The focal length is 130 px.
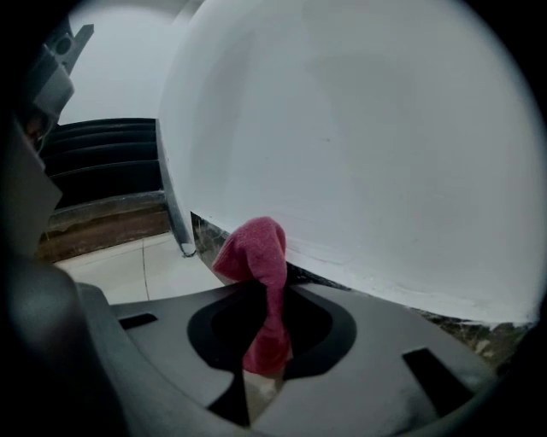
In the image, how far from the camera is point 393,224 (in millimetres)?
73

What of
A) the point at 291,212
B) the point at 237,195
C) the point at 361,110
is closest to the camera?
the point at 361,110

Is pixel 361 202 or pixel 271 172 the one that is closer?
pixel 361 202

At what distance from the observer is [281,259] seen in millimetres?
97

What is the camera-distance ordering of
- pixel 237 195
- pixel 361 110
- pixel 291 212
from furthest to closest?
pixel 237 195, pixel 291 212, pixel 361 110

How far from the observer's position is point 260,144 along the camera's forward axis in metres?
0.133

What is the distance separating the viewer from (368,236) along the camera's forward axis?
0.085m

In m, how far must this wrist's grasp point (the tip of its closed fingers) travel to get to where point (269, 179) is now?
0.094

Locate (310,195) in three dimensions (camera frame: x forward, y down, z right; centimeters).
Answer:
(10.9, -1.6, 3.1)

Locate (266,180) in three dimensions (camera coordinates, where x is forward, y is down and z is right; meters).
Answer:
(0.136, -0.037, -0.010)

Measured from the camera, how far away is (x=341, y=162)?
8.9 cm

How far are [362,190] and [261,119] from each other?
4.96 inches

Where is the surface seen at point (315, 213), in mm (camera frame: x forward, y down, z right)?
(109, -1, 35)

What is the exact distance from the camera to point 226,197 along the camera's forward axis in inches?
7.29

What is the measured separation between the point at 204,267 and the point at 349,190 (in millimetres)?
311

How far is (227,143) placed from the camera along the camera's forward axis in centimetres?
16.8

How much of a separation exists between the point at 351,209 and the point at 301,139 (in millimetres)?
74

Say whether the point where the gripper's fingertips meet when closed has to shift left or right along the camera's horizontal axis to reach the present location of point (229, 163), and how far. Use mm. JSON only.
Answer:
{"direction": "left", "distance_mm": 59}

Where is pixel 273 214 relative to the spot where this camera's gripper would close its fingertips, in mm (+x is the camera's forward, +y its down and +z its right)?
(29, -53, 6)

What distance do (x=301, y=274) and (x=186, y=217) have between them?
361 mm

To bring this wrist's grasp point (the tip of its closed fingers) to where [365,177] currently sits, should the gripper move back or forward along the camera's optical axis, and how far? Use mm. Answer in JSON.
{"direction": "back", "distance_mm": 26}

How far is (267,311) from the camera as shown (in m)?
0.095

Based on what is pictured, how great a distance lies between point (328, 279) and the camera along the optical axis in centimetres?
9.7

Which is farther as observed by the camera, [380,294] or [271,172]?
[271,172]

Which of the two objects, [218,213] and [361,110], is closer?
[361,110]

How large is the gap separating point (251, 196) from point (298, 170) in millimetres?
67

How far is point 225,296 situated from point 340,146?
5.16 inches
